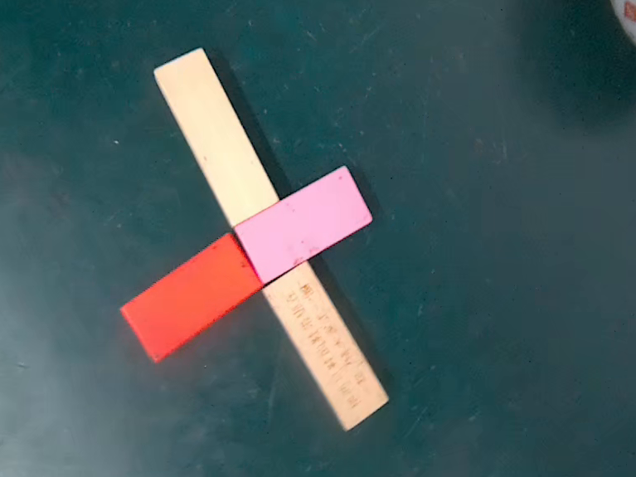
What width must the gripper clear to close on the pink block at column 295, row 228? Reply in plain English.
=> The physical width of the pink block at column 295, row 228 comes out to 2.9cm.
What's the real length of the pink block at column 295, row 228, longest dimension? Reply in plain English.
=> The overall length of the pink block at column 295, row 228 works out to 6.2cm.
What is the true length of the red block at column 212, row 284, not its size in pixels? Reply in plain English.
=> The estimated length of the red block at column 212, row 284 is 5.9cm.
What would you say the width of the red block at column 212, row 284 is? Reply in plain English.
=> A gripper closing on the red block at column 212, row 284 needs an opening of about 2.9cm.
